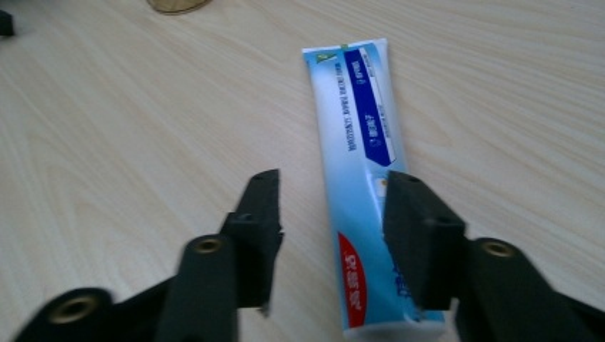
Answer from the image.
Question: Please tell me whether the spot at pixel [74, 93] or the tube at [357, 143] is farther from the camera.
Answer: The spot at pixel [74, 93].

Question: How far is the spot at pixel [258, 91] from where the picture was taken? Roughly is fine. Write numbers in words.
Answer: Twenty-one centimetres.

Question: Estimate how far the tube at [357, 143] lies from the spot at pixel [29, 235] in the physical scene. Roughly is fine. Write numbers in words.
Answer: Twenty centimetres.

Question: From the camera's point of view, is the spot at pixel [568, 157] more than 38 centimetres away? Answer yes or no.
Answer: No.

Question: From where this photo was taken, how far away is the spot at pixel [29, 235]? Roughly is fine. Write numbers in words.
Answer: Eighteen centimetres.

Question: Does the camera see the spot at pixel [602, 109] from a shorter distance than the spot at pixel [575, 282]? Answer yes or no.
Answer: No.

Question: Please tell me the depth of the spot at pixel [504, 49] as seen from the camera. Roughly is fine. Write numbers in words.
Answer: Twenty centimetres.

